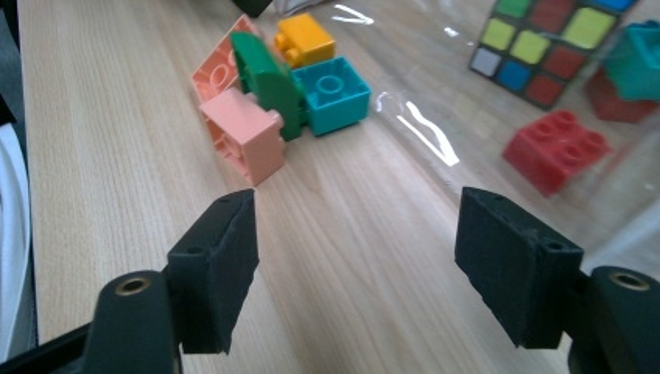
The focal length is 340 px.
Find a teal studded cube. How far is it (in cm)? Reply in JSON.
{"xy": [333, 94], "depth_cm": 17.0}
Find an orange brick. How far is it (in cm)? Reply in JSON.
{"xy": [305, 38], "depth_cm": 17.8}
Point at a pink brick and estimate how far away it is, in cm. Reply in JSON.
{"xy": [242, 133], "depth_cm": 14.0}
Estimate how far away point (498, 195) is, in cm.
9.2
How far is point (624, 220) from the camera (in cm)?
15.8
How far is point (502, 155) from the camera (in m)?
0.177
